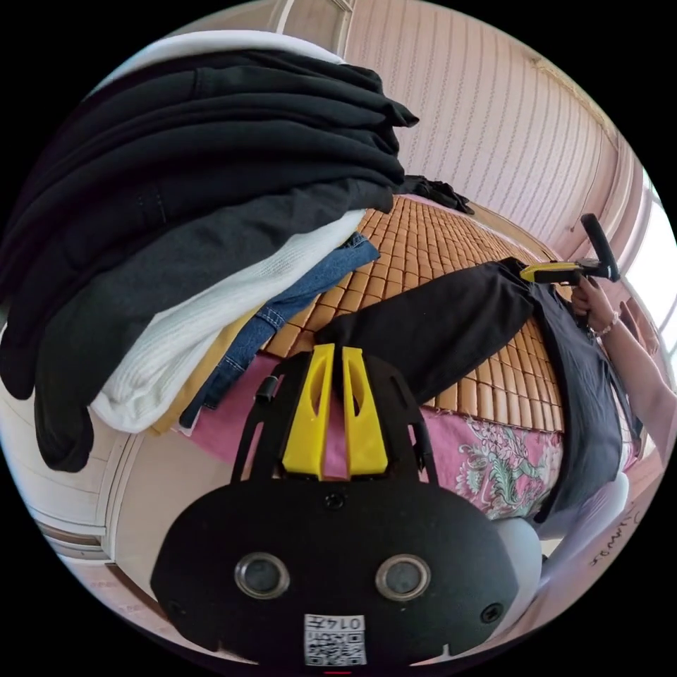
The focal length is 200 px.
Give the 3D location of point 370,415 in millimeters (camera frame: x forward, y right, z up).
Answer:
(78, 12, -29)

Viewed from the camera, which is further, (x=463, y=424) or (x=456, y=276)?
(x=456, y=276)

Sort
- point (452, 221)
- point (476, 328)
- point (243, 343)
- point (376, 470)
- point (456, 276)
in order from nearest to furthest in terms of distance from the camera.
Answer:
point (376, 470) → point (243, 343) → point (476, 328) → point (456, 276) → point (452, 221)

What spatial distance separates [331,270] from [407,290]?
11.1 centimetres

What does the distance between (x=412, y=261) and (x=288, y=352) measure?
0.27 m

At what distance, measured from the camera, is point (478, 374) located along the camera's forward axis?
19.0cm

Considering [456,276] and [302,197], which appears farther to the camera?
[456,276]

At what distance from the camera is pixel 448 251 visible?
15.07 inches

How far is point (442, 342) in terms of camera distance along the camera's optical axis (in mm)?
203

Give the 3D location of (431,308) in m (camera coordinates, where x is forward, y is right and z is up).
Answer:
(0.230, 0.112, 0.046)

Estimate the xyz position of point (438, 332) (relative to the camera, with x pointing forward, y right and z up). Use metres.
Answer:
(0.210, 0.110, 0.015)

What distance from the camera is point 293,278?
117 millimetres

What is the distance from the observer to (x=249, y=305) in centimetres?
9.7

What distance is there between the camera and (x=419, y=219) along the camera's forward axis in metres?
0.51

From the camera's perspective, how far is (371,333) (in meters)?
0.20

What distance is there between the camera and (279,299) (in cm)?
16.5

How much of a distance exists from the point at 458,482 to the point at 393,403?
13.6cm

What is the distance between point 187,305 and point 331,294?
7.32 inches

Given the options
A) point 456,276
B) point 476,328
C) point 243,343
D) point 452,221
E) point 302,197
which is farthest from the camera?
point 452,221

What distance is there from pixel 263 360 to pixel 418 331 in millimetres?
165

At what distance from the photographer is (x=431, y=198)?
2.572ft

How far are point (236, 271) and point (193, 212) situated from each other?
0.118 ft

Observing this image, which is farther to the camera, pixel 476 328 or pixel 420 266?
pixel 420 266
